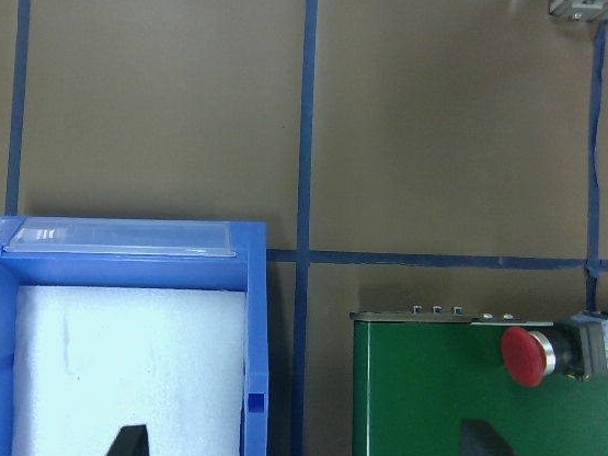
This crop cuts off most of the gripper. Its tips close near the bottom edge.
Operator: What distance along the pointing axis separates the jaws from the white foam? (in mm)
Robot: About 215 millimeters.
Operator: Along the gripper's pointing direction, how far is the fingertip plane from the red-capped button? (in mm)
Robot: About 174 millimeters.
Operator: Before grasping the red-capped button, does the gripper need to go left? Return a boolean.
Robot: False
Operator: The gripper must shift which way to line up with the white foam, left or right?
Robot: Left.
